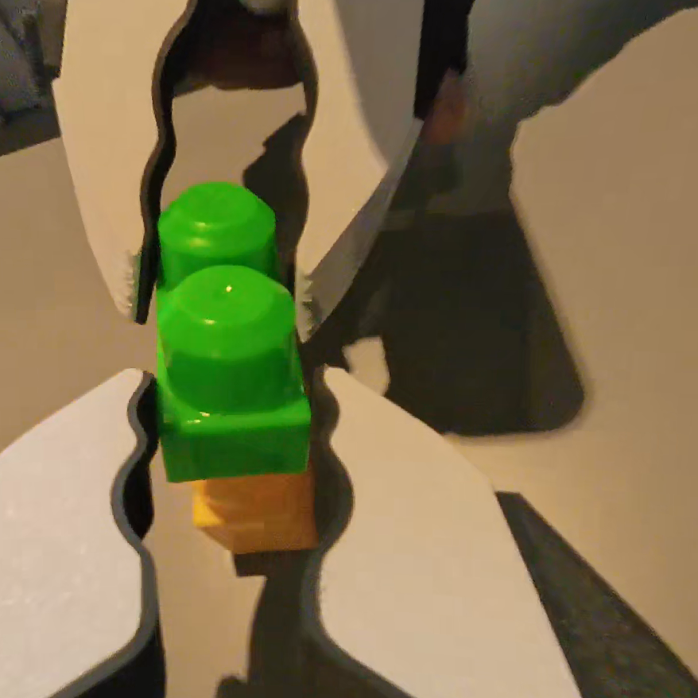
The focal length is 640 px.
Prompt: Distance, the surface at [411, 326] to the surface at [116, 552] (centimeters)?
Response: Roughly 18.4 centimeters

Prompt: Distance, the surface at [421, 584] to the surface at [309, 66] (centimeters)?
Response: Roughly 11.9 centimeters

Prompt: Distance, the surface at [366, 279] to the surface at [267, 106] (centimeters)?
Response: Roughly 11.7 centimeters

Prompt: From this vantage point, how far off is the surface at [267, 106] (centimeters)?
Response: Roughly 32.5 centimeters

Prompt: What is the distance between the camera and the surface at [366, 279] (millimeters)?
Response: Roughly 264 millimeters

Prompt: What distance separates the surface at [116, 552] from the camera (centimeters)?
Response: Roughly 7.5 centimeters

